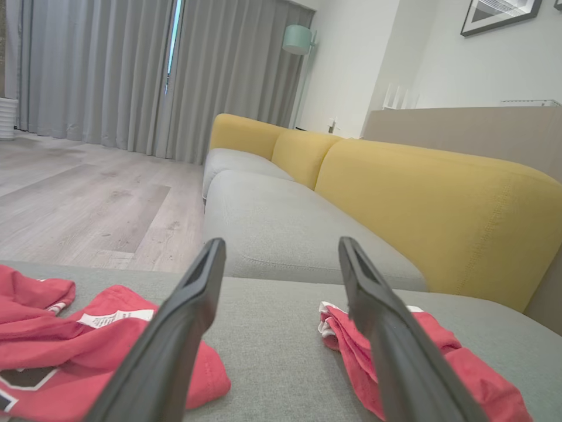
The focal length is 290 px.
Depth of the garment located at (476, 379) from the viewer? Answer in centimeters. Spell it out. twenty-three centimetres
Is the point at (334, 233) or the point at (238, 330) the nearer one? the point at (238, 330)
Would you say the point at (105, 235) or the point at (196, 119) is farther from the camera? the point at (196, 119)
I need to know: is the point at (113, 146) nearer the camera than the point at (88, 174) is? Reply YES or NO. NO
